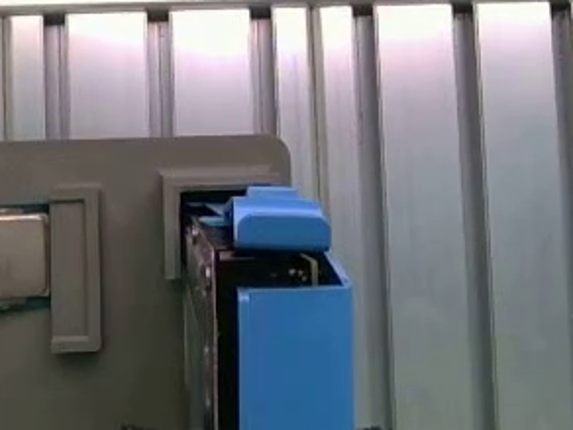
Quick one: depth of the table at (520,236)?
a: 31 centimeters
b: 17 centimeters
a
Camera-to-pixel (454,218) range?
a: 31 centimeters
b: 64 centimeters
a
Is pixel (491,150) out past 80 centimeters from the camera?
a: No
b: Yes
a
How far from the table at (520,236) is pixel (73,328)?
a: 11 centimeters
b: 17 centimeters
c: 7 centimeters
b
Range to pixel (73,328)?
a: 3 centimeters
b: 13 centimeters
c: 6 centimeters
d: 27 centimeters
d
Depth reading at pixel (362,63)?
a: 30 centimeters
b: 6 centimeters
c: 17 centimeters
d: 10 centimeters
a
Checking: how far is pixel (154,381) from my camera right now?
a: 15 centimeters
b: 29 centimeters
b
